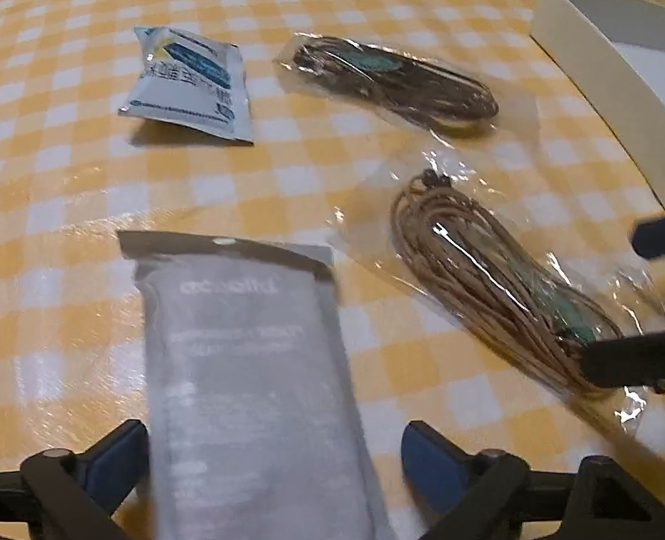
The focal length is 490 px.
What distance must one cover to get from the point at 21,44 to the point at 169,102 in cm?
16.8

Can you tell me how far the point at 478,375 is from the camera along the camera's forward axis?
176 millimetres

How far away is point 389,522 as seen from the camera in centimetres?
14.3

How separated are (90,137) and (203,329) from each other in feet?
0.475

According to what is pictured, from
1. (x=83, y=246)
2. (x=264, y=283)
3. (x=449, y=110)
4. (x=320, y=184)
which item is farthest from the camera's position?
(x=449, y=110)

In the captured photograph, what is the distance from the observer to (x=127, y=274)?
7.05 inches

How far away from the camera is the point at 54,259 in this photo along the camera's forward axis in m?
0.178

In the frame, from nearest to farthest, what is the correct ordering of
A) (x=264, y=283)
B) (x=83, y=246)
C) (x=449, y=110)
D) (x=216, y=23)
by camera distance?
(x=264, y=283), (x=83, y=246), (x=449, y=110), (x=216, y=23)

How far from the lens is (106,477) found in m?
0.096

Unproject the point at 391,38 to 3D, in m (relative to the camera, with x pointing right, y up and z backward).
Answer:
(0.043, 0.158, -0.303)

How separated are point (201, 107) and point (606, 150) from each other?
0.772ft

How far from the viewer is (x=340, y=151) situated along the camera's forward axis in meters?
0.236

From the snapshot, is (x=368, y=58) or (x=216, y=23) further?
(x=216, y=23)

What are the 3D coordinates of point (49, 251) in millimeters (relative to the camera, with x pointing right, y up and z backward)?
(-118, 10, -180)

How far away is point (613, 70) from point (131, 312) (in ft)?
0.984

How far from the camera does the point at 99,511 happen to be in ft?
0.221

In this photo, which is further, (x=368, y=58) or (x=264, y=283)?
(x=368, y=58)

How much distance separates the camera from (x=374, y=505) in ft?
0.470

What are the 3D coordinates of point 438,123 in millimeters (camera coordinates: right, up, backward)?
(59, 80, -253)

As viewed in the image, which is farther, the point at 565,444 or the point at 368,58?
the point at 368,58

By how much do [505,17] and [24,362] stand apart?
39.5 centimetres

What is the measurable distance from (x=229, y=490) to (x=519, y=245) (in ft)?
0.535

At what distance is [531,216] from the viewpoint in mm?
223
